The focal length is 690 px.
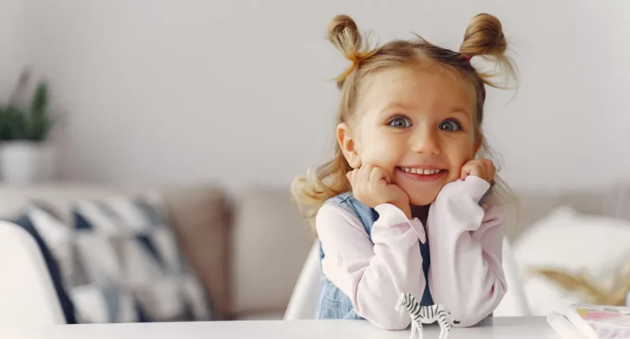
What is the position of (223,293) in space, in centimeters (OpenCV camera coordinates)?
(-32, 43, 238)

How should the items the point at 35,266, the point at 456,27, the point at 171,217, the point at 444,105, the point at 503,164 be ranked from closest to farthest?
1. the point at 444,105
2. the point at 503,164
3. the point at 35,266
4. the point at 456,27
5. the point at 171,217

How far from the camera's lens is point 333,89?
8.43ft

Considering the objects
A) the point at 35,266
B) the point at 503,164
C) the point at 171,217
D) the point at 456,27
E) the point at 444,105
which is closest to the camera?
the point at 444,105

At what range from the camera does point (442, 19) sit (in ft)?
6.68

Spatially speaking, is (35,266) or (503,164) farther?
(35,266)

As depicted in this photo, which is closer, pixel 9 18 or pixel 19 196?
pixel 19 196

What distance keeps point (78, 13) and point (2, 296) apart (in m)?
1.66

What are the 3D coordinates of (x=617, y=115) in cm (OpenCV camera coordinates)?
(106, -19, 240)

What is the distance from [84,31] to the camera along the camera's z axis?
264 centimetres

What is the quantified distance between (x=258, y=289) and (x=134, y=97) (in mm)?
912

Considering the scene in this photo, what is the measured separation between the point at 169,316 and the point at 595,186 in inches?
61.2

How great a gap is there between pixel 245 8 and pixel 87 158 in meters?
0.85

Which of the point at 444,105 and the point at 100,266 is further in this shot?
the point at 100,266

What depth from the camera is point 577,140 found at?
2.48 metres

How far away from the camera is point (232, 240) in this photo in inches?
95.9

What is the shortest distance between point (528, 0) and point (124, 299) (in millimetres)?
1628

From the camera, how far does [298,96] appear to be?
2.57m

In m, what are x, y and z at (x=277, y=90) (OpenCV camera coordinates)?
(-0.14, -0.30, 2.58)

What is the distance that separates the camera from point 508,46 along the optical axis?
0.82 meters

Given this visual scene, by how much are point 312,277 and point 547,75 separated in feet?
5.25

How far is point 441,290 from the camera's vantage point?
0.75 m

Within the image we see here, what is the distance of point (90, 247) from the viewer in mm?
2033
